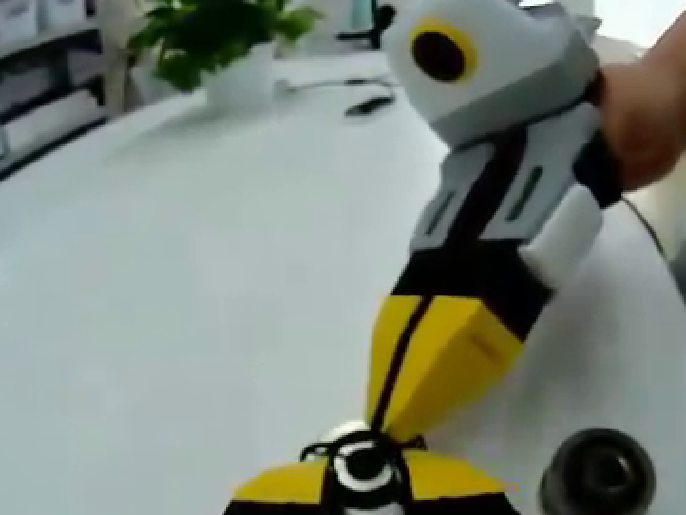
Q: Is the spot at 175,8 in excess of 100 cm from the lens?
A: No.
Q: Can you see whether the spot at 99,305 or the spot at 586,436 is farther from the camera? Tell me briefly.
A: That would be the spot at 99,305.
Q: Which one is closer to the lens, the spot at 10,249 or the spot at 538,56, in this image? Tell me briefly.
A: That's the spot at 538,56.
